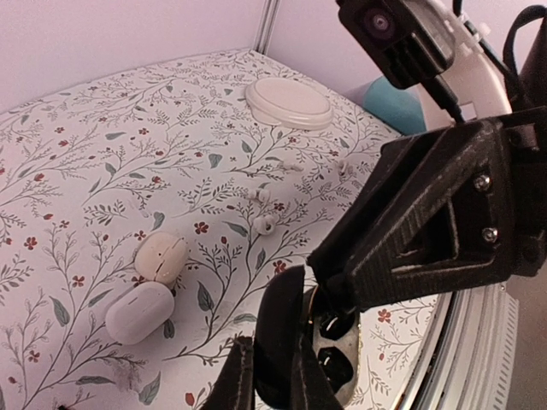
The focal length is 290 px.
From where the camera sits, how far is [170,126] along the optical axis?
42.9 cm

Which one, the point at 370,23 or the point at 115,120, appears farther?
the point at 115,120

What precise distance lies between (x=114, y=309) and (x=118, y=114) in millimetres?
339

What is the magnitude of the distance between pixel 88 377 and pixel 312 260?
22.3 cm

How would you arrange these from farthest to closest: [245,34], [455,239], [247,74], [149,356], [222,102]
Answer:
[245,34] > [247,74] > [222,102] > [149,356] > [455,239]

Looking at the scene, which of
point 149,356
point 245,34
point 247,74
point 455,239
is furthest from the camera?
point 245,34

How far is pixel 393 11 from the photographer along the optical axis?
0.305 ft

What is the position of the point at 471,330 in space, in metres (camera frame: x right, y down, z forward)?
(0.265, 0.171, 0.298)

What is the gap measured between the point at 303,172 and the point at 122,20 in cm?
47.3

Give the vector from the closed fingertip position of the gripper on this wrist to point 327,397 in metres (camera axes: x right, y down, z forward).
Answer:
(0.013, -0.005, -0.035)

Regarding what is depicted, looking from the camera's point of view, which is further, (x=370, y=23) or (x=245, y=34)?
(x=245, y=34)

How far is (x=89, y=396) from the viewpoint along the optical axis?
0.167 m

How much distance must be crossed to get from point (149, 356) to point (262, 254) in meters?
0.158

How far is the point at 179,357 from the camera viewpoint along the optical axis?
0.216m

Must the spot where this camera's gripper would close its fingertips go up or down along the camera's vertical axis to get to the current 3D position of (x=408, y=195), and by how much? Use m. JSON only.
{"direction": "up", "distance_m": 0.054}

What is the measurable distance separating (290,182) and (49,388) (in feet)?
1.226

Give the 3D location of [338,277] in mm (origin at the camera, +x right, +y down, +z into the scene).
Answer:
(21, 24, 87)

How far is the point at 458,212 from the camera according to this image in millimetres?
101

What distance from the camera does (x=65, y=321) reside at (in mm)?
202

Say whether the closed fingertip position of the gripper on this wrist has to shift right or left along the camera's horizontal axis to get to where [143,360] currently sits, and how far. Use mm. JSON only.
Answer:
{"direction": "left", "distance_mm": 108}

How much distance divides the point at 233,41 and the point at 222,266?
0.690 metres

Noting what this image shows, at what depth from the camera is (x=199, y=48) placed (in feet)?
2.176

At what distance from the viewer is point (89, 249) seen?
258 mm

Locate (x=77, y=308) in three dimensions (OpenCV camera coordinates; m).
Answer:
(-0.178, 0.098, 0.214)

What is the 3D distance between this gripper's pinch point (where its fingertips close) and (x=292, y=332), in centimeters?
1.4

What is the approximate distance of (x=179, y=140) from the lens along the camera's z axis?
0.412m

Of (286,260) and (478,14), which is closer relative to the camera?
(286,260)
